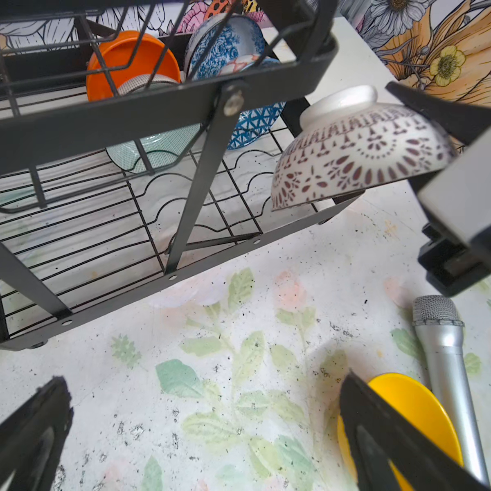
Input: Does shifting the dish rack at <73, 236> leftward increase its distance from the gripper? Reply YES or NO.
Output: YES.
Input: right or left: where does the yellow bowl at <408, 396> have to go to get to the orange bowl at <119, 48>?
Output: left
Input: Starting at the yellow bowl at <408, 396> in the picture, would you move down or up to reach the orange bowl at <119, 48>?
Output: up
Input: Quick one: in the image, is the microphone at <438, 324> right of the orange bowl at <119, 48> or left of it?
Output: right
Input: Going by the picture alone, is the microphone at <438, 324> up or down from the orange bowl at <119, 48>? One word.
Output: down
Input: Tell me whether the dish rack at <73, 236> needs to go down or up in the image to reach the microphone at <438, 324>.
Output: down
